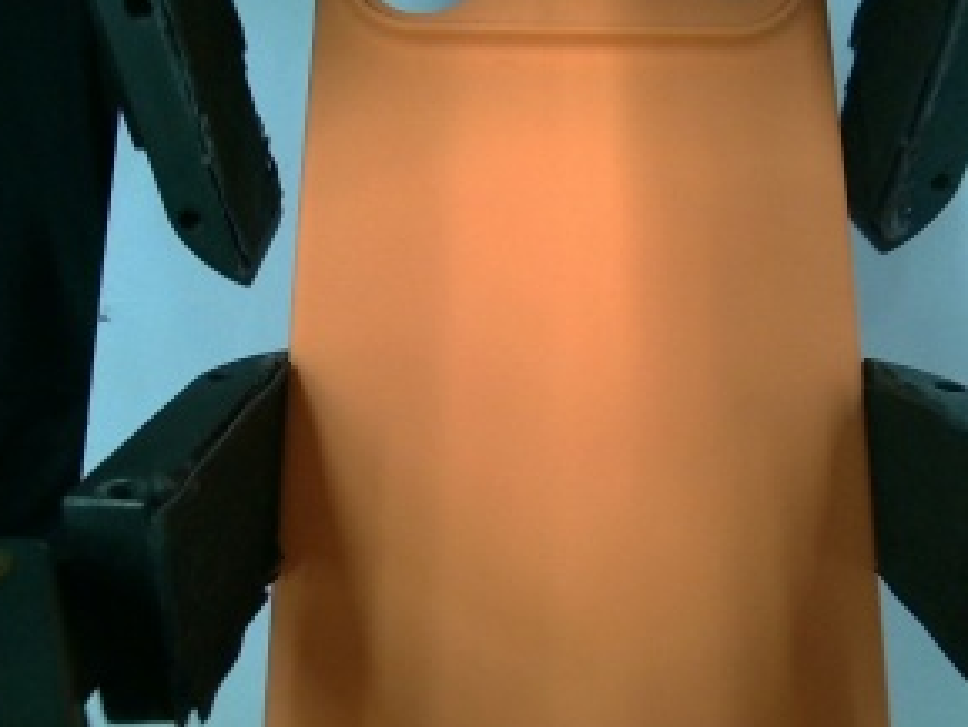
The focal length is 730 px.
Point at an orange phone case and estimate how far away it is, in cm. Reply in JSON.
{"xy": [581, 537], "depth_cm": 7.7}
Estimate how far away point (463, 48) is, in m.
0.090
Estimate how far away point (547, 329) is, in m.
0.082
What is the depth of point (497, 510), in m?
0.078
